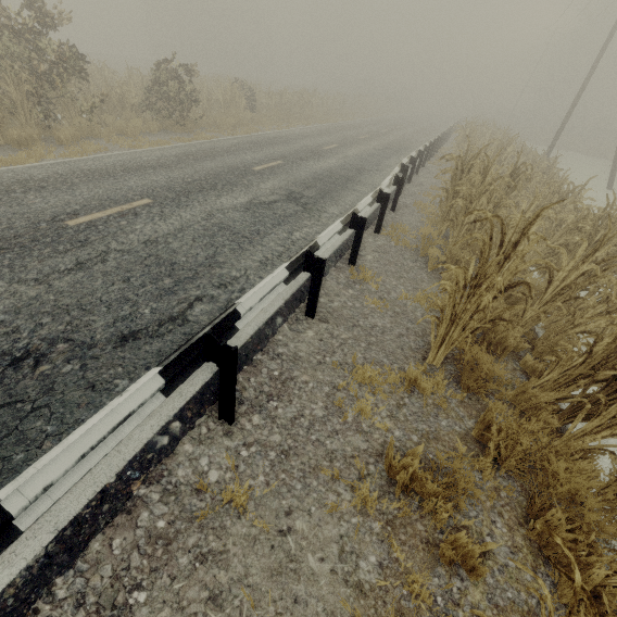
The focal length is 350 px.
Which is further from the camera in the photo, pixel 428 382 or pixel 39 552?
pixel 428 382

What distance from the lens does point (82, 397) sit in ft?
9.67

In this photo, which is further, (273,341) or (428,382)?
(273,341)

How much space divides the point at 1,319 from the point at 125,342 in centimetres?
126

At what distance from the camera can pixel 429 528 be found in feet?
8.86

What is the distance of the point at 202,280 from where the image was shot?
478cm

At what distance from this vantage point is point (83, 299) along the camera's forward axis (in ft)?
13.1

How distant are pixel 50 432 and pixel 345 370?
281 centimetres

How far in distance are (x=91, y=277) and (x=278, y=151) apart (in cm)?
1024

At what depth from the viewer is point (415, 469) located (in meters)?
2.85

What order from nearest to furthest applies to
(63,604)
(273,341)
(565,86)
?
(63,604)
(273,341)
(565,86)

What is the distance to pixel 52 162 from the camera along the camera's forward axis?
27.2 ft

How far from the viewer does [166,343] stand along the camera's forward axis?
3.67 m

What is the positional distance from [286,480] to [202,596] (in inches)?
37.1

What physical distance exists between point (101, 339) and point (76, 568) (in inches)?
81.0

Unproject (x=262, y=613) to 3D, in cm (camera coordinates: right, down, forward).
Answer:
(-29, 189, 210)

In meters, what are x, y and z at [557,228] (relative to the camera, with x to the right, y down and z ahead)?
(6.10, -1.95, 8.71)

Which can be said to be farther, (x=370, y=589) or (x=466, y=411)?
(x=466, y=411)

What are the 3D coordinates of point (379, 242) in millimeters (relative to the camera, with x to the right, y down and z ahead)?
(1531, -1412, 7571)

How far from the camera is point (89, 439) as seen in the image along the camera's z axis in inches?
75.9

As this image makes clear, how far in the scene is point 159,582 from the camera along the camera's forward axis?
2.14 m

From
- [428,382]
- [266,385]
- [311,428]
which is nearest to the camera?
[311,428]
